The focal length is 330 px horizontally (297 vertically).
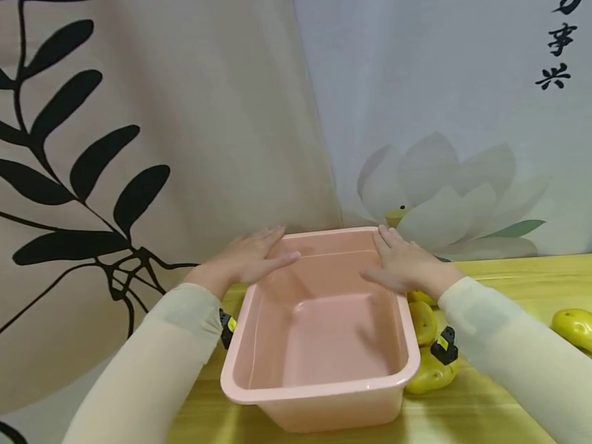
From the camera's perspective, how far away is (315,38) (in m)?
0.47

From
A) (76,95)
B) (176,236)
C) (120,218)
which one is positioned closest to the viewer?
(76,95)

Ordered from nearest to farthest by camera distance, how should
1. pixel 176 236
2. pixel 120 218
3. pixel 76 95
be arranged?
pixel 76 95, pixel 120 218, pixel 176 236

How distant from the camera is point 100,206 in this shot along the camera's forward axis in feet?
2.10

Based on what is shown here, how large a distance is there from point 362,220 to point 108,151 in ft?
1.49

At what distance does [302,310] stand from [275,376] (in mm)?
146

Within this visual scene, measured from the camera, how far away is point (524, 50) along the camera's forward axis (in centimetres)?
43.9

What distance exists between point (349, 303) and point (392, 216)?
20.8 centimetres

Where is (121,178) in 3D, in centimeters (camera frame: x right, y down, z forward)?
(-29.3, -8.2, 64.9)

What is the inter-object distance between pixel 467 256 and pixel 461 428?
387 mm

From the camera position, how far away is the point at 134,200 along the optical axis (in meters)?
0.67

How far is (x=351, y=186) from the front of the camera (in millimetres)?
622

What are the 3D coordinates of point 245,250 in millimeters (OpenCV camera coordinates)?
(-73, 48, 533)

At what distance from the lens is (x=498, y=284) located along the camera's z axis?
24.15 inches

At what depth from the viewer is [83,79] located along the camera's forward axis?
1.867 feet

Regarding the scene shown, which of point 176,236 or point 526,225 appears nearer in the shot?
point 526,225

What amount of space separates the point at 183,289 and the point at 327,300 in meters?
0.31

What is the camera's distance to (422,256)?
0.43m

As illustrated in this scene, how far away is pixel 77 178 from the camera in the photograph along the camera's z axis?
614 mm

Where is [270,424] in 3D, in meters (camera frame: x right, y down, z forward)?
(-0.035, 0.326, 0.496)

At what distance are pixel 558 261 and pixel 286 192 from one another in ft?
1.93
